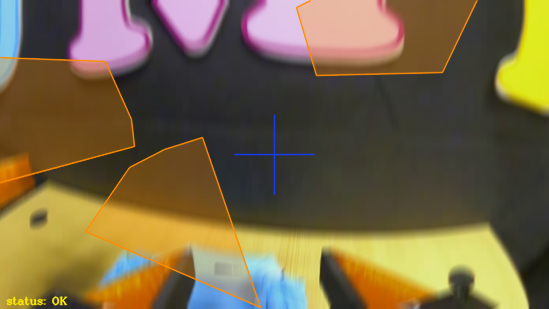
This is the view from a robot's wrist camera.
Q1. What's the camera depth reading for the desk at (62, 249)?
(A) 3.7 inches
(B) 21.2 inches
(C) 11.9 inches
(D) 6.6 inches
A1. (C) 11.9 inches

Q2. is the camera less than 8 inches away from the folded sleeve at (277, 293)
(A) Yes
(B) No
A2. (B) No

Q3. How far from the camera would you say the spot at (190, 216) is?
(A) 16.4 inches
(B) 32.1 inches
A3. (A) 16.4 inches

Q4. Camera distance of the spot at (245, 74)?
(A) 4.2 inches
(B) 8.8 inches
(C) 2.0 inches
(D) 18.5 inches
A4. (B) 8.8 inches

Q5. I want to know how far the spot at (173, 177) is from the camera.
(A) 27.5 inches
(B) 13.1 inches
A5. (B) 13.1 inches

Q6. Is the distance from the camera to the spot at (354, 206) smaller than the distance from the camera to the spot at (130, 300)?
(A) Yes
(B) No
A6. (B) No

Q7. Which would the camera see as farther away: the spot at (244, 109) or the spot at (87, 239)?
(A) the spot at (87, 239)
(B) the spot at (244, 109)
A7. (A) the spot at (87, 239)

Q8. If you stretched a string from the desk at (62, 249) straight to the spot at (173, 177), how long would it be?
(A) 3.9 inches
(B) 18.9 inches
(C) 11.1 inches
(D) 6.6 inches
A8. (C) 11.1 inches

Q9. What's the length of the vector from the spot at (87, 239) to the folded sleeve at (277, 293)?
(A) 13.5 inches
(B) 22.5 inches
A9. (A) 13.5 inches

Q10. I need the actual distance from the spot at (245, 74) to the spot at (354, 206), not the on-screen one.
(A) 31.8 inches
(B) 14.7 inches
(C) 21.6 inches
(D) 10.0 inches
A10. (D) 10.0 inches

